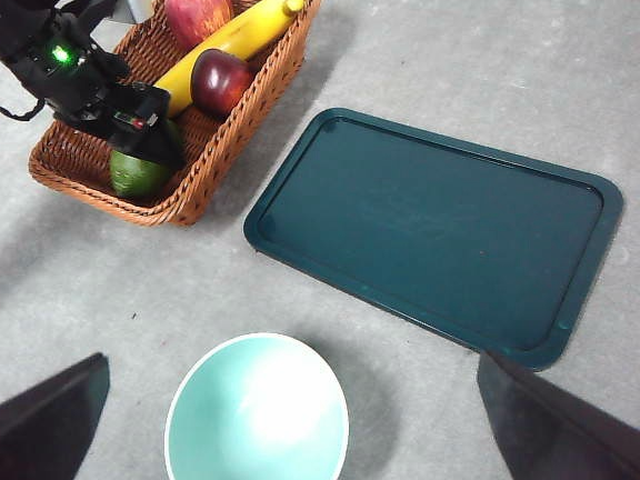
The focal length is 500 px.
The span of the dark tray seen at column 435, row 227 along its longest direction is 10.6 in.
In the comparison between the dark tray seen at column 435, row 227 and the red apple seen at column 200, row 9, the closer to the camera is the dark tray.
